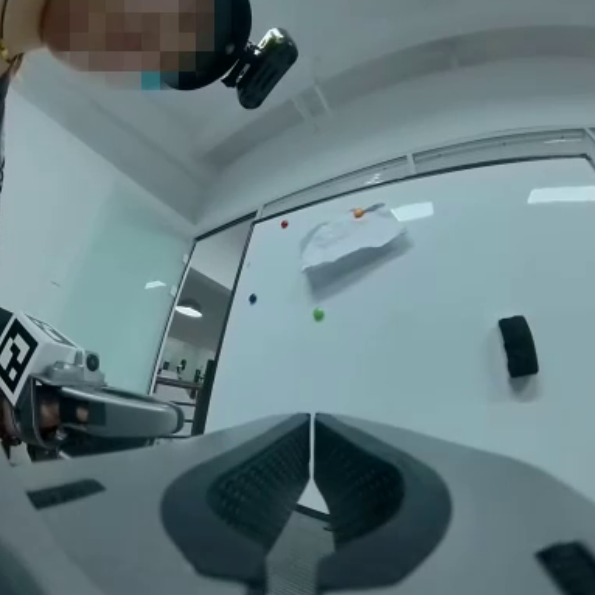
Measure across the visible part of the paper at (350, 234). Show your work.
True span ≈ 27.5 cm
Edges: (301, 250), (394, 221)
Span in the image = sqrt((394 - 301)^2 + (250 - 221)^2) = 97 px
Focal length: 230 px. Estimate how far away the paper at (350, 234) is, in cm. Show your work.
Depth = focal length * true span / span in the image = 230 * 27.5 / 97 = 65.2 cm
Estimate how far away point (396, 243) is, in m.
0.579
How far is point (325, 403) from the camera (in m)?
0.485
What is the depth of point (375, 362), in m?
0.477
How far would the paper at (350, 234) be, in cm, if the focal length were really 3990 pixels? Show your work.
Depth = focal length * true span / span in the image = 3990 * 27.5 / 97 = 1131.2 cm
